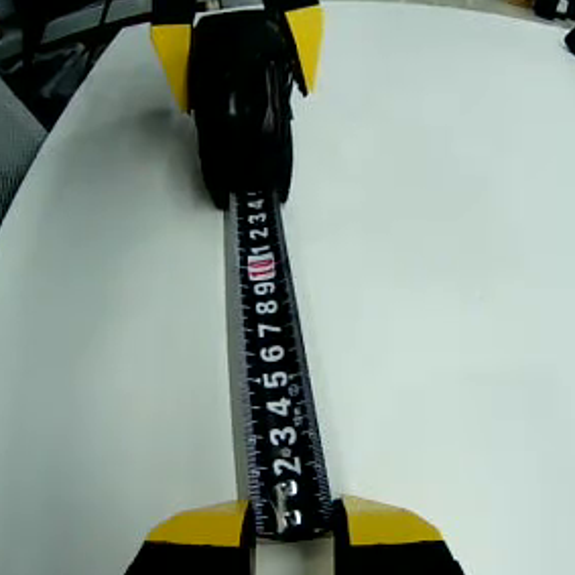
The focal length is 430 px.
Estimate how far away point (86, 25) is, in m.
0.798
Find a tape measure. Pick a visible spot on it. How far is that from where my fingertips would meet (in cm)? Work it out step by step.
Where the fingertips would meet: at (292, 496), depth ≈ 12.5 cm
Tape measure: at (279, 421), depth ≈ 13.4 cm
Forward = object depth − fingertip depth = 13.4 − 12.5 = 0.9 cm
Right of the fingertips ≈ -0.4 cm
Down from the fingertips ≈ -2.3 cm
Straight-line distance = √(forward² + right² + down²) = √(0.9² + (-0.4)² + (-2.3)²) = 2.5 cm
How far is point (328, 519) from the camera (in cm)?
11.3
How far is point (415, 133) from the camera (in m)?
0.248
